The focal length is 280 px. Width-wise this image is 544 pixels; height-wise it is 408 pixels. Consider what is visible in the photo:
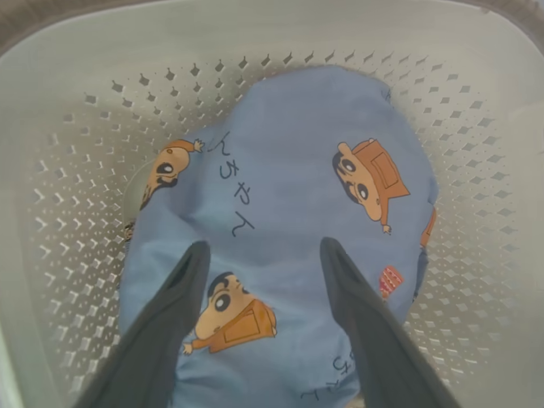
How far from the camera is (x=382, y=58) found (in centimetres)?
14.8

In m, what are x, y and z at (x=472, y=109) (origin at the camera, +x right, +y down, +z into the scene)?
(0.113, -0.053, 0.154)

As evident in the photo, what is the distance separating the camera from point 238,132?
0.129 meters

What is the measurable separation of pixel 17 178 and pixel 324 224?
0.131 meters

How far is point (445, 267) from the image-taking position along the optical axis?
0.196m

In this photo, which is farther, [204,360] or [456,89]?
[456,89]

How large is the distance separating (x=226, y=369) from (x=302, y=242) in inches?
2.44

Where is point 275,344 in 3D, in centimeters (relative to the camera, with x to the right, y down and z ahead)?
(0.1, 5.9, 12.0)

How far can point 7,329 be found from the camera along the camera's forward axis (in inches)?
4.11

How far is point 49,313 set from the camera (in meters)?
0.124

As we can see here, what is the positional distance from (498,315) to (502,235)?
49mm

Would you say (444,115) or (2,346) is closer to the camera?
(2,346)

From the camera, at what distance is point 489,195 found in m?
0.164

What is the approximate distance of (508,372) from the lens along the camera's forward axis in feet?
0.493

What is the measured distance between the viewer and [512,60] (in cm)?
13.0

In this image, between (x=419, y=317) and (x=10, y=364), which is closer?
(x=10, y=364)

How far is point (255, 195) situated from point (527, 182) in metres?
0.146

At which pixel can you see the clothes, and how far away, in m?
(285, 187), 0.130 m
